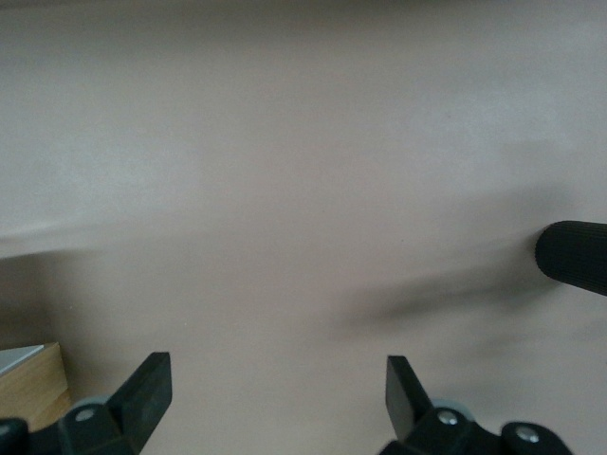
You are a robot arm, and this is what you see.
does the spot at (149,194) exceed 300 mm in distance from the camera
Yes
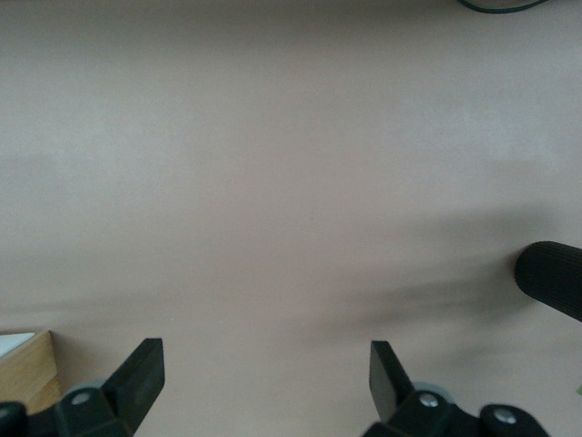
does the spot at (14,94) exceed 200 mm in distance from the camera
Yes
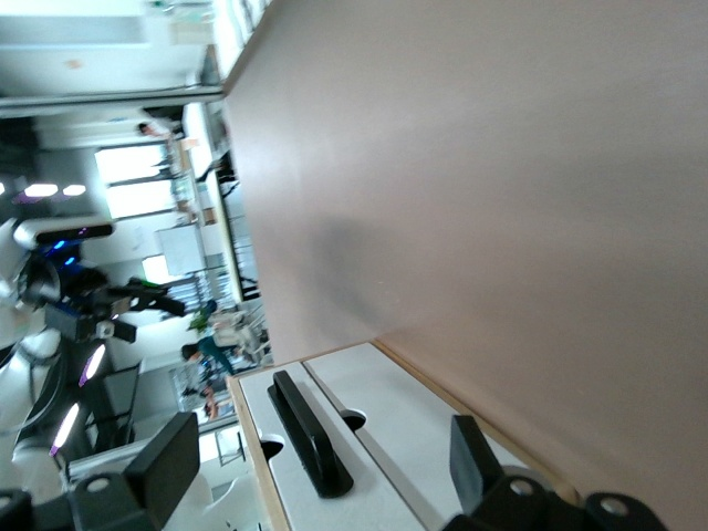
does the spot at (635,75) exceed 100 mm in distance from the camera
Yes
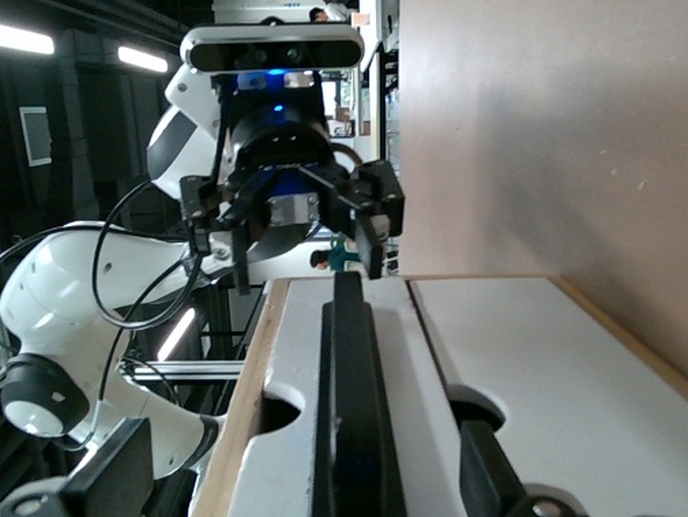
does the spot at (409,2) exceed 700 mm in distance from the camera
Yes
